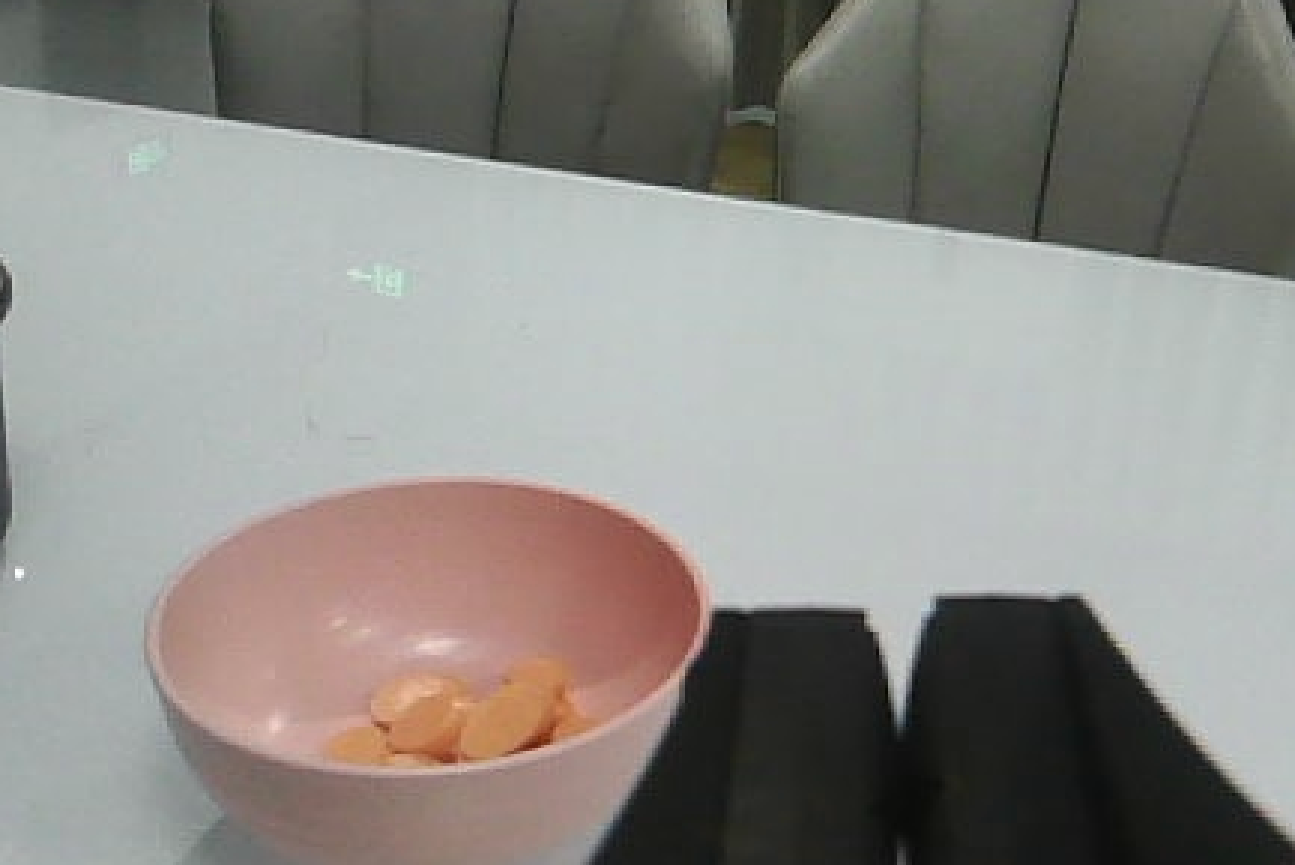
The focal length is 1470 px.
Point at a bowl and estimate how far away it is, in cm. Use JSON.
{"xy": [330, 597], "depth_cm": 40.8}
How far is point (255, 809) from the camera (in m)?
0.327
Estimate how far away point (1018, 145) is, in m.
1.331
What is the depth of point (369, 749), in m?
0.390
